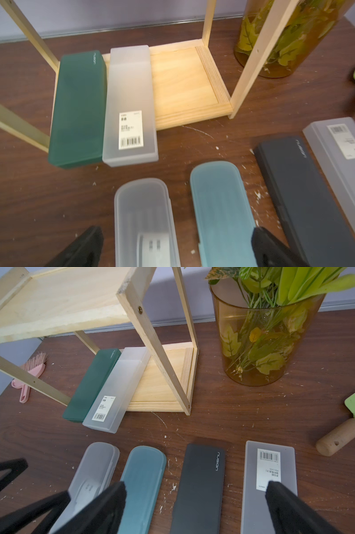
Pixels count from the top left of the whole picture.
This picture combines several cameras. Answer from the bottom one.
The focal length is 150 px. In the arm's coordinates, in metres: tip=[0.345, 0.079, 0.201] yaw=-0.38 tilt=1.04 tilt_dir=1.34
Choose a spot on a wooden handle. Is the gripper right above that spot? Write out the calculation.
Wooden handle: pixel (342, 436)
Spot straight below the gripper: (215, 500)
Error right in the image ~ 0.193 m
Error up in the image ~ 0.075 m
Image right, in the arm's axes = (cos(yaw), sin(yaw)) = (cos(-0.38), sin(-0.38)) = (0.929, -0.371)
Image up, in the arm's axes = (-sin(yaw), cos(yaw)) = (0.371, 0.929)
Move = error right * image right + error up * image up = 0.193 * (0.929, -0.371) + 0.075 * (0.371, 0.929) = (0.207, -0.002) m
Target = tip + move = (0.345, 0.079) + (0.207, -0.002) = (0.552, 0.077) m
Distance to move = sqrt(0.207**2 + (-0.002)**2) = 0.207 m
Lined up (within 0.02 m)? 0.207 >= 0.02, so no
